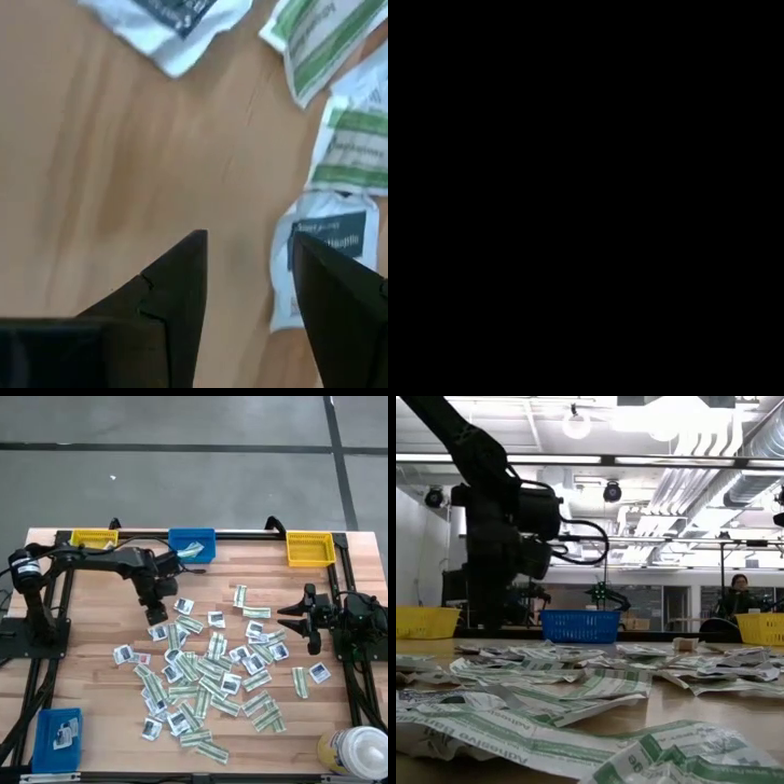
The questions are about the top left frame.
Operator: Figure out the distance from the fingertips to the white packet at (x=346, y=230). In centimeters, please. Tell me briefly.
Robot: 5.3 cm from the fingertips.
